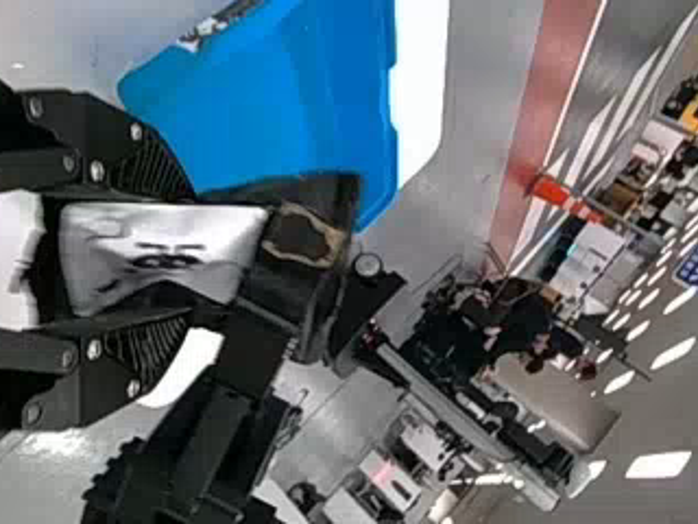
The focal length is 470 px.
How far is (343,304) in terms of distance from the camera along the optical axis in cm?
247.6

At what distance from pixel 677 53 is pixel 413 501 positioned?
6.855 meters

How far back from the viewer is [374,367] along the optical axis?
2569 millimetres

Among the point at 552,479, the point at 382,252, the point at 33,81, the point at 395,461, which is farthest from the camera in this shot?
the point at 395,461

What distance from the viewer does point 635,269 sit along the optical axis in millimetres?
8359

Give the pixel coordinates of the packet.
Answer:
[164,256]

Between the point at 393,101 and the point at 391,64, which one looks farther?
the point at 393,101

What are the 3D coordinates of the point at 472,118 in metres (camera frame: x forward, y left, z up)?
(2.760, -0.718, 0.837)

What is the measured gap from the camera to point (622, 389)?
21.242 feet

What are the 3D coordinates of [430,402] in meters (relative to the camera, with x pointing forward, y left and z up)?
(2.372, -0.408, -0.707)

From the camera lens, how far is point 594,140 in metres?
5.449

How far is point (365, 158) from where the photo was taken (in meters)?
0.553

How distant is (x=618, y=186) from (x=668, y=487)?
17.759 feet

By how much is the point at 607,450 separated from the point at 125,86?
6.696m

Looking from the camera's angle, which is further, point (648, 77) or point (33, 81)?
point (648, 77)

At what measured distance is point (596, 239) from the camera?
7691 millimetres

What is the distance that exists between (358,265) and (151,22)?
226.3 cm

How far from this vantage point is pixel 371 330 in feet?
8.351
